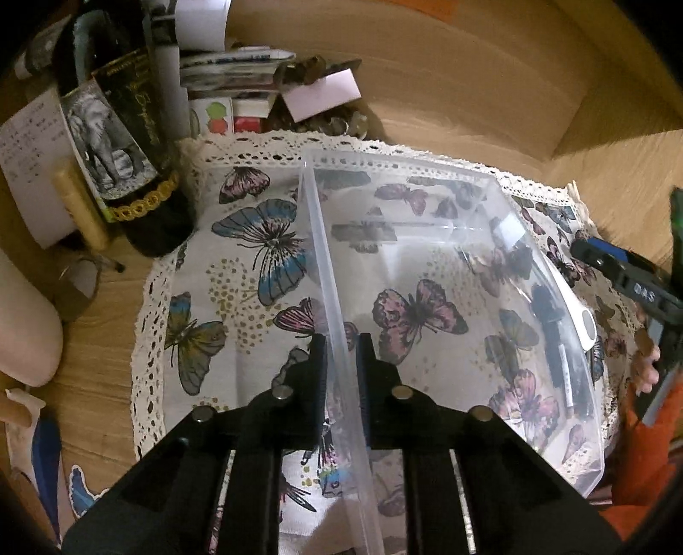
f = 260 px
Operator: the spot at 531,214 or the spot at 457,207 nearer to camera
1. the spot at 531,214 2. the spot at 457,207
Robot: 2
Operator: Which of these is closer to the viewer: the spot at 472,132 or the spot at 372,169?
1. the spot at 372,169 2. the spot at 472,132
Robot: 1
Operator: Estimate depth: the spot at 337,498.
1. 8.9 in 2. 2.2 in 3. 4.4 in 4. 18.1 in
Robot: 3
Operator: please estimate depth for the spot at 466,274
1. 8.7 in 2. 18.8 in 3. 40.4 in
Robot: 1
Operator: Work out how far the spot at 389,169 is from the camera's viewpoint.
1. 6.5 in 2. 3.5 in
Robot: 1
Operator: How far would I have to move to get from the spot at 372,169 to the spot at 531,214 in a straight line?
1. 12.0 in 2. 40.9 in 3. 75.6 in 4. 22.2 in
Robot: 1
